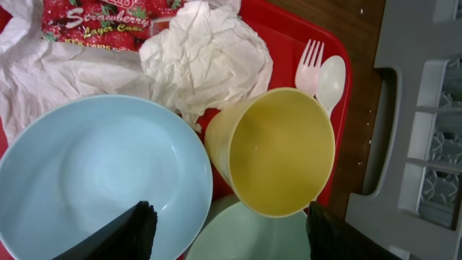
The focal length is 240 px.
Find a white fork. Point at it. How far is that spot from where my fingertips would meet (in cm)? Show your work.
Where the fingertips would meet: at (228, 213), depth ≈ 9.5 cm
White fork: at (308, 68), depth ≈ 23.5 cm
Ahead = object depth − fingertip depth = 23.5 − 9.5 = 14.0 cm
Right of the fingertips ≈ 7.9 cm
Down from the fingertips ≈ -9.5 cm
Total distance = √(ahead² + right² + down²) = √(14.0² + 7.9² + (-9.5)²) = 18.7 cm
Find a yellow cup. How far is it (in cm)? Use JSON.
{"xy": [270, 141], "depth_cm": 20.6}
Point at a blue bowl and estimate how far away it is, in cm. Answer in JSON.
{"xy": [110, 154], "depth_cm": 17.9}
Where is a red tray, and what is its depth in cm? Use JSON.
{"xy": [286, 32], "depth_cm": 22.5}
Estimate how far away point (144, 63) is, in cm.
16.1
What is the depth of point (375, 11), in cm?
27.6
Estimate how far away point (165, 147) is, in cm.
19.3
